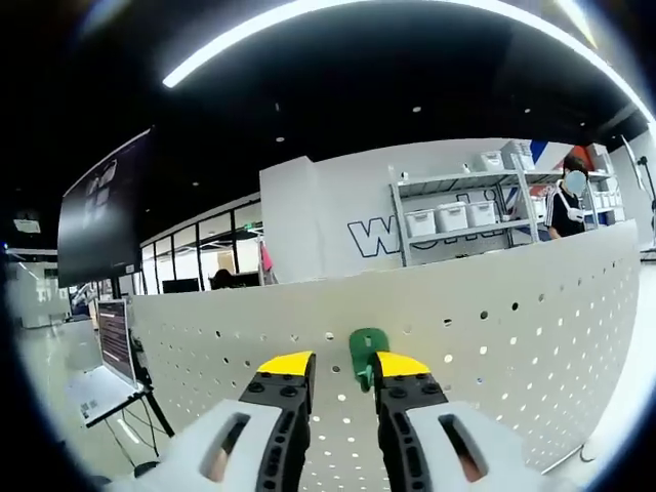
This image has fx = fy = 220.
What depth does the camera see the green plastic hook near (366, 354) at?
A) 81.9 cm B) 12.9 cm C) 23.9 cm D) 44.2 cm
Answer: B
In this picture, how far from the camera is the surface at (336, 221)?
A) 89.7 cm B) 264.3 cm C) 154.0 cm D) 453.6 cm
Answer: B
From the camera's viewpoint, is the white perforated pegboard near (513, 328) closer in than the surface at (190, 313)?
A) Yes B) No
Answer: A
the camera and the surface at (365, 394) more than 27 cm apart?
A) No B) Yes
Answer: A
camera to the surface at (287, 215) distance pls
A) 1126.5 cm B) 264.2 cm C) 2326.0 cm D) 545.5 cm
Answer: B
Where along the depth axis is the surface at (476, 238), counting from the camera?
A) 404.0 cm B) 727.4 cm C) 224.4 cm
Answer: C
